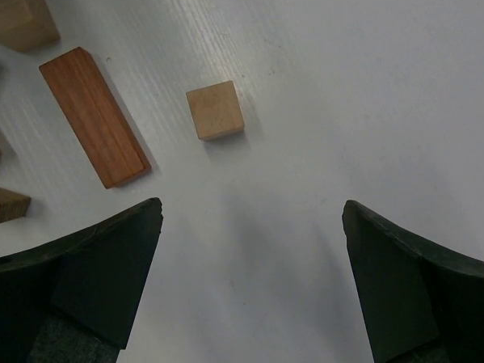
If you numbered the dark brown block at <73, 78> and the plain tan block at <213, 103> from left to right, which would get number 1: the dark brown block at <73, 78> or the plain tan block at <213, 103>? the dark brown block
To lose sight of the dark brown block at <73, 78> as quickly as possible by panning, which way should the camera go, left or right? right
